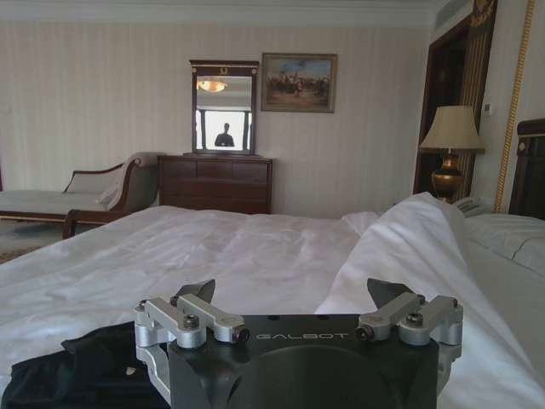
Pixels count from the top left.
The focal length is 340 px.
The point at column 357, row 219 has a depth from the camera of 1.70m.
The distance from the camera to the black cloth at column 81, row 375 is 0.47m.
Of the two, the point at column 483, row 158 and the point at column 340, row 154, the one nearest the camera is the point at column 483, row 158.
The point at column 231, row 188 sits 3.35m from the camera.
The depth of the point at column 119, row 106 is 3.75m.
